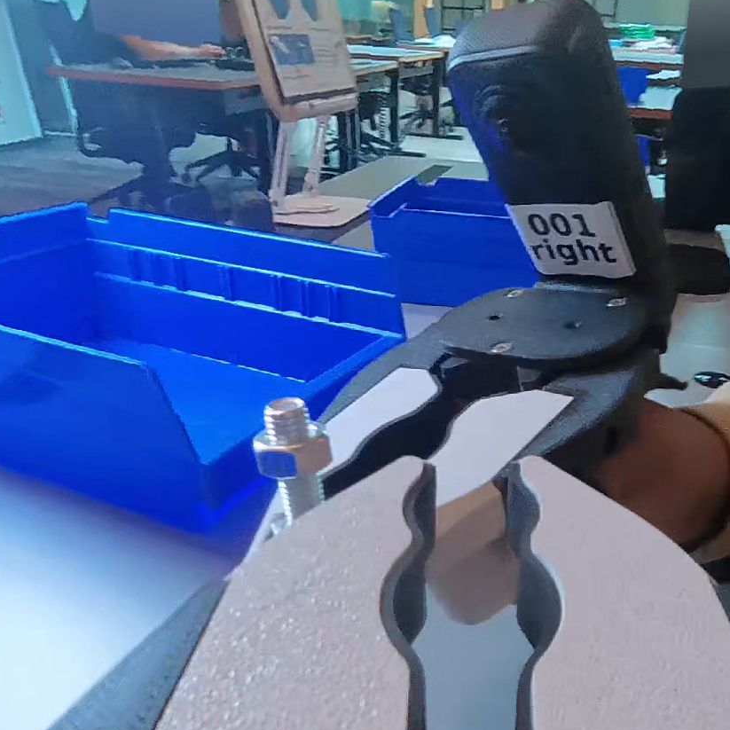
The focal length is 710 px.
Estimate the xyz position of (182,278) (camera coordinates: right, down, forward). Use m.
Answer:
(-0.133, -0.057, 0.602)

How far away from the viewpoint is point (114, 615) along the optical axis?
0.33 meters

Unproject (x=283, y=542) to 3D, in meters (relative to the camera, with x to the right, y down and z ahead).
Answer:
(-0.011, 0.026, 0.102)

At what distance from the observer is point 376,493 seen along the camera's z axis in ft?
0.37

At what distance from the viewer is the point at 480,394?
9.33 inches

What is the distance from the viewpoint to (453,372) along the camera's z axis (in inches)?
9.17

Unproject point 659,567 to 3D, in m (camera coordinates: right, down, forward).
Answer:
(0.040, 0.028, 0.089)

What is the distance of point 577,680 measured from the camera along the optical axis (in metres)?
0.07

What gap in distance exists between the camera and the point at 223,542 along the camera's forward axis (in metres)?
0.38

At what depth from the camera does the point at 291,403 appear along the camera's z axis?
167 mm

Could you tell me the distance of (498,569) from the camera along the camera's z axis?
0.627ft

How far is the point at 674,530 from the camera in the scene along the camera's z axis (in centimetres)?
26.3
